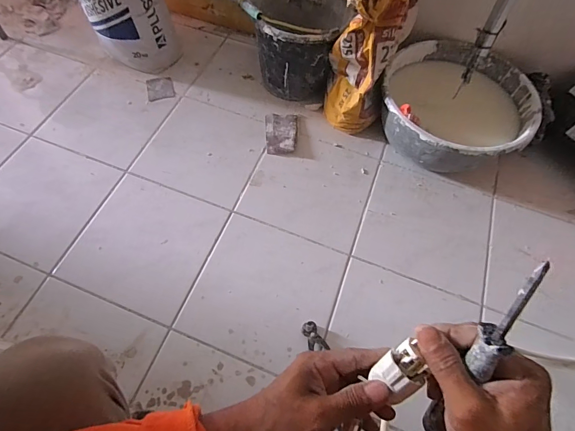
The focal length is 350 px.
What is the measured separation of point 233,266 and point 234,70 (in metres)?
0.662

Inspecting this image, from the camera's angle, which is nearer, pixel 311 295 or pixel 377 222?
pixel 311 295

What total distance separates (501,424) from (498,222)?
0.780 m

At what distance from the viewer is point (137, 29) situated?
0.949 metres

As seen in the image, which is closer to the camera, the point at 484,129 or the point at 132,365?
the point at 132,365

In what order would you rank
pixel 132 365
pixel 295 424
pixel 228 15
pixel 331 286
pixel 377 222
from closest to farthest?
pixel 295 424 → pixel 132 365 → pixel 331 286 → pixel 377 222 → pixel 228 15

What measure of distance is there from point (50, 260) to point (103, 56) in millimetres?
692

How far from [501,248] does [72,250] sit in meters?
1.015

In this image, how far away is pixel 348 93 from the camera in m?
0.912

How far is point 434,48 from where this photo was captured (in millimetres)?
971

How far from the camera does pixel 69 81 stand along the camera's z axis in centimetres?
104.6

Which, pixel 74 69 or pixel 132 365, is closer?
pixel 132 365

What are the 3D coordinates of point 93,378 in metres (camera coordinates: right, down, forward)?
(-0.189, 0.159, 0.329)

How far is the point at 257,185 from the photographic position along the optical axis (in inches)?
35.17

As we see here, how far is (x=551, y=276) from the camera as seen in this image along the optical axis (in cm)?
85.0

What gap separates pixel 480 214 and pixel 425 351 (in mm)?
744

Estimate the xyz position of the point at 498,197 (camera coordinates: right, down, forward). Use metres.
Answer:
(0.557, -0.048, 0.949)

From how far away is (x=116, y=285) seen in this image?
740mm

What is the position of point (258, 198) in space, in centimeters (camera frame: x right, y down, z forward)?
(-7.4, -4.2, 87.5)

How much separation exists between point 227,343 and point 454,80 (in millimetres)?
840

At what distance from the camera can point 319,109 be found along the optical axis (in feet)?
3.378

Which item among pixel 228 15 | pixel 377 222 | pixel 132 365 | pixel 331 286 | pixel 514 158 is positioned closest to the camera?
pixel 132 365

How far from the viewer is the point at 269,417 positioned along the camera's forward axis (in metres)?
0.281
